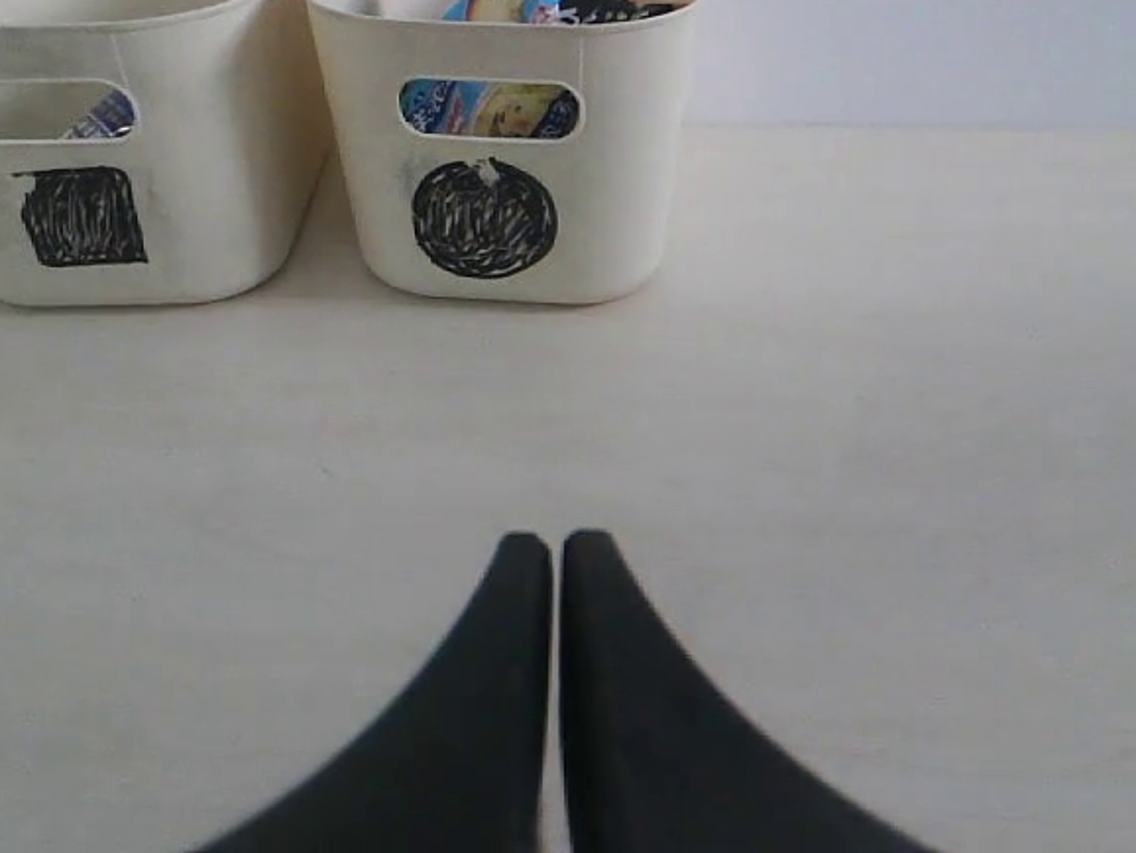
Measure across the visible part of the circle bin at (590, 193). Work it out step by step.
Actual size ≈ 15.8 cm
Edge pixels: (331, 107), (682, 107)
Size in pixels = 682 - 331 = 351 px
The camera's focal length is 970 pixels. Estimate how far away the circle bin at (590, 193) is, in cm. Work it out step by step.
Depth = focal length × actual size / size in pixels = 970 × 15.8 / 351 = 43.7 cm
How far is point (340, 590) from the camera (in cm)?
33.2
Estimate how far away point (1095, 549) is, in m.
0.347
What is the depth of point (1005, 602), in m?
0.328
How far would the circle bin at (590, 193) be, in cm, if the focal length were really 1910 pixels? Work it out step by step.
Depth = focal length × actual size / size in pixels = 1910 × 15.8 / 351 = 86.0 cm
